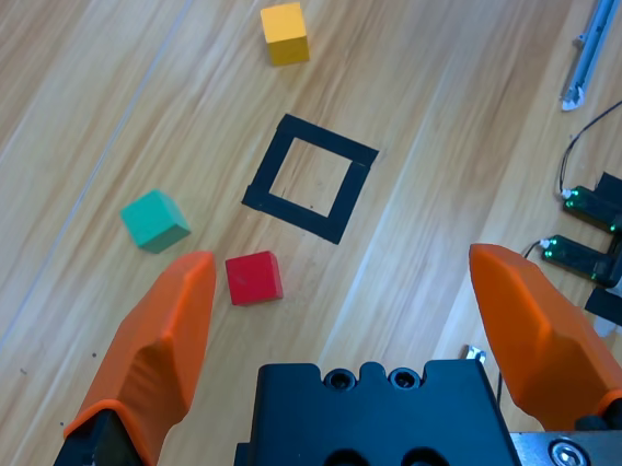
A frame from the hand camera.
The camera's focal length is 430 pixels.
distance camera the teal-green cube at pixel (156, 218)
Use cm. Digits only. 38.3
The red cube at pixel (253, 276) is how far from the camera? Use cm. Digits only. 36.8
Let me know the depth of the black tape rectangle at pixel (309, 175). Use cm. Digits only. 42.4
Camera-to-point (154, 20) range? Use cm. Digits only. 47.0
